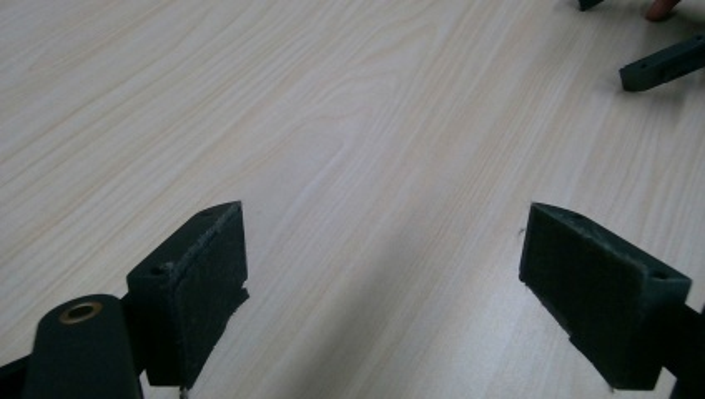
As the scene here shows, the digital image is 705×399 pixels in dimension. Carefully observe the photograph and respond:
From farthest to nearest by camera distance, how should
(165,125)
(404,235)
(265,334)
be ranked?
(165,125) → (404,235) → (265,334)

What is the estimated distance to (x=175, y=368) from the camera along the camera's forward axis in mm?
67

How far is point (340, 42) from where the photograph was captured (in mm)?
248

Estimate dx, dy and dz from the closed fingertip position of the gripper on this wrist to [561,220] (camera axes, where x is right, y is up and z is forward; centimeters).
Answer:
(3.8, 0.3, -3.1)

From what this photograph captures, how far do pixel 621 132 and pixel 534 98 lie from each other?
0.056 metres

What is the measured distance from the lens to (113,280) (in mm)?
167

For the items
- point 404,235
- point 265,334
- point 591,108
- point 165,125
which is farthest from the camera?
point 591,108

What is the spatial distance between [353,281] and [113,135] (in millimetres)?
158

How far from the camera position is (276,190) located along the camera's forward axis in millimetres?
193

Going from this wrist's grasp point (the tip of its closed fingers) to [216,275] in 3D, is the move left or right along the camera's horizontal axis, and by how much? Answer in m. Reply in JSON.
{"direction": "left", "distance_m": 0.039}

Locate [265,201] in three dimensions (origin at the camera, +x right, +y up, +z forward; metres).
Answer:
(-0.046, -0.001, 0.189)

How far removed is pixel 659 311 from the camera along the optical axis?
6.3cm

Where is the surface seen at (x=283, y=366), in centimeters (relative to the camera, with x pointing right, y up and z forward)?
(-3.0, -7.2, 15.5)

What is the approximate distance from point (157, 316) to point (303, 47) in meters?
0.218

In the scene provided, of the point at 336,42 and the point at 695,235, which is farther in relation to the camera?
the point at 336,42

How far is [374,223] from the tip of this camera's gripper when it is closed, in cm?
7.4

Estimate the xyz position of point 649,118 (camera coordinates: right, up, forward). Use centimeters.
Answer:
(19.1, 5.2, 23.1)

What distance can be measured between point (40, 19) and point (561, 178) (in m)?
0.352

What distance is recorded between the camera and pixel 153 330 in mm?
65

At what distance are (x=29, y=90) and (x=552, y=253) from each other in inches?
11.25

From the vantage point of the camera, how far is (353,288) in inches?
6.75

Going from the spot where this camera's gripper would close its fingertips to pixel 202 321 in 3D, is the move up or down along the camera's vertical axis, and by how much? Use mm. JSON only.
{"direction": "down", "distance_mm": 17}

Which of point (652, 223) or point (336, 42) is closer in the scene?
point (652, 223)

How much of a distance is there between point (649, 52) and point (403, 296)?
0.261 metres

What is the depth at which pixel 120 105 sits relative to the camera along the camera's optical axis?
0.213m

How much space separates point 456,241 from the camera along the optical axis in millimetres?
185

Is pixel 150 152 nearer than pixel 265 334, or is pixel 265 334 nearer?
pixel 265 334
